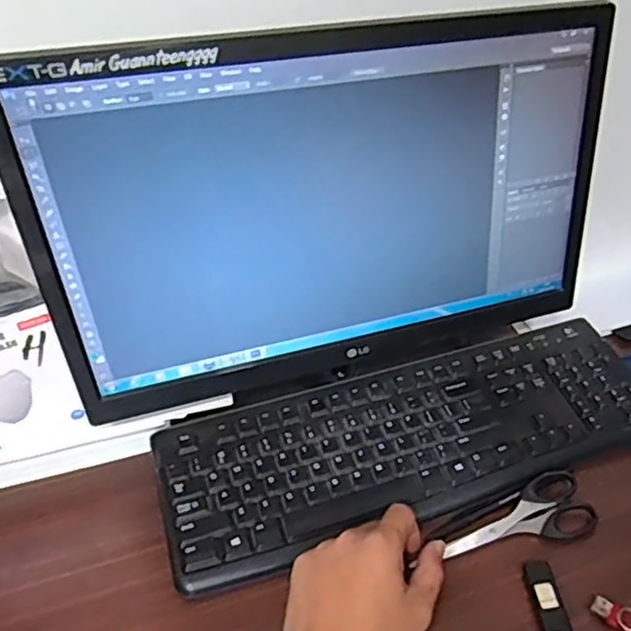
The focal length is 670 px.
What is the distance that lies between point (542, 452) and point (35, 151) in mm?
449

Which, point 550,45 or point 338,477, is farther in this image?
point 338,477

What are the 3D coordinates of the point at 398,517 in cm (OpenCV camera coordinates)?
(6.2, 14.7, 47.9)

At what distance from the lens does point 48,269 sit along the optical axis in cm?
47.6

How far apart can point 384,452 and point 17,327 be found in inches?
11.88

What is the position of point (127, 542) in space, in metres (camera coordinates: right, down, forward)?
(-0.148, 0.184, 0.563)

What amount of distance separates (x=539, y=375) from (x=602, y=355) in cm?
7.6

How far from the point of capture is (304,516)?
1.735 feet

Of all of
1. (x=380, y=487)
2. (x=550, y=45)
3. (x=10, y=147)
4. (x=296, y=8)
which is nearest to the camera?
(x=10, y=147)

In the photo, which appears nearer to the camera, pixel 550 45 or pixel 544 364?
pixel 550 45

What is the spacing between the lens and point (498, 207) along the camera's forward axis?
21.71 inches

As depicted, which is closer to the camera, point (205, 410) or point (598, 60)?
point (598, 60)

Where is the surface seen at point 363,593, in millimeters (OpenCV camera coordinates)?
(33, 182, 434)

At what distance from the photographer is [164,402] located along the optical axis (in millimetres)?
574

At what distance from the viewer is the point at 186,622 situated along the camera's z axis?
496 mm

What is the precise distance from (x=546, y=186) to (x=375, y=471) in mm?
283

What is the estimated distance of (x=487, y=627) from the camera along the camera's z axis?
46.5 cm

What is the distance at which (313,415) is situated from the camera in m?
0.602

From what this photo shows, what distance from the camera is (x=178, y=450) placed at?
58.6 centimetres

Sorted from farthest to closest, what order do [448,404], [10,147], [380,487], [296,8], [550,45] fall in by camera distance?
[296,8]
[448,404]
[380,487]
[550,45]
[10,147]

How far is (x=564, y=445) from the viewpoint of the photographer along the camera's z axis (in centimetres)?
57.0

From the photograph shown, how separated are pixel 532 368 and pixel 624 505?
0.498 feet

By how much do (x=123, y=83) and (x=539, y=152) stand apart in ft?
1.055
